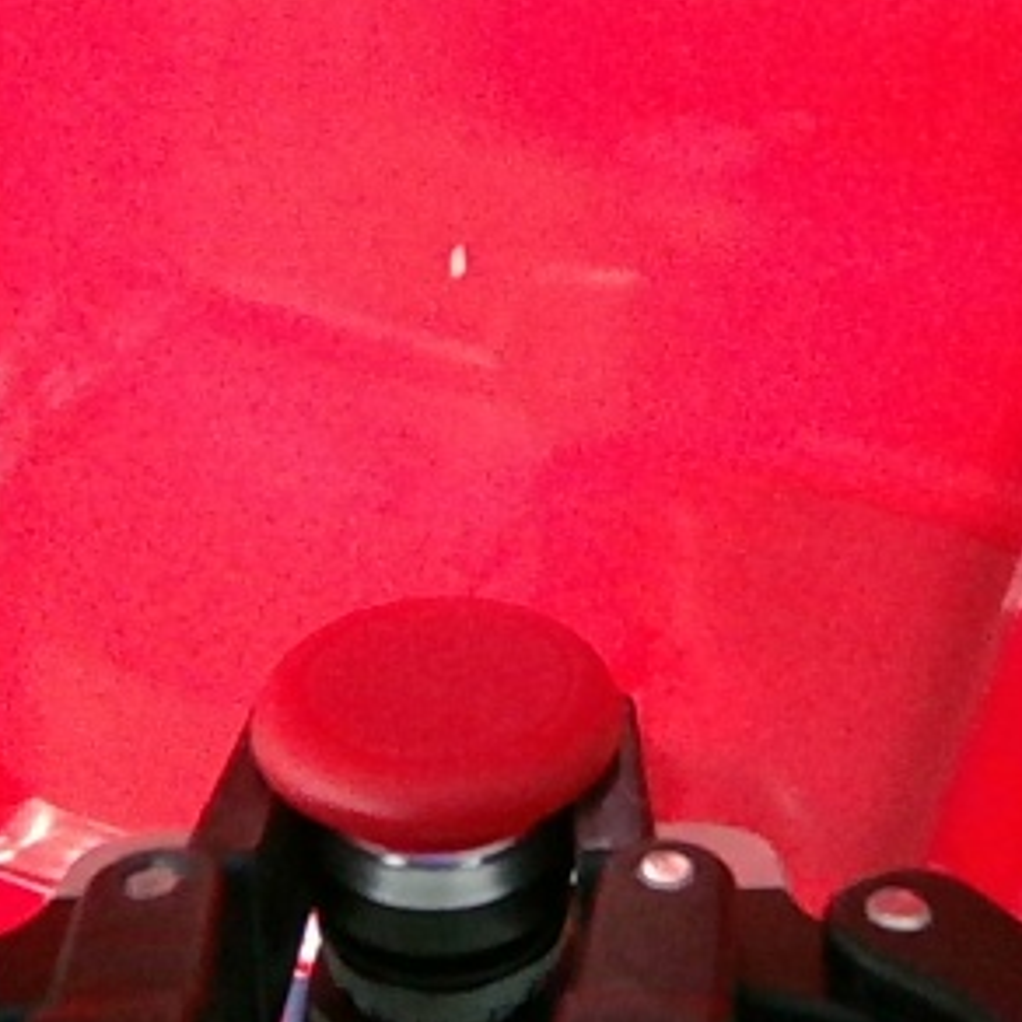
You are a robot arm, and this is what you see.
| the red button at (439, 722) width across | 38 mm |
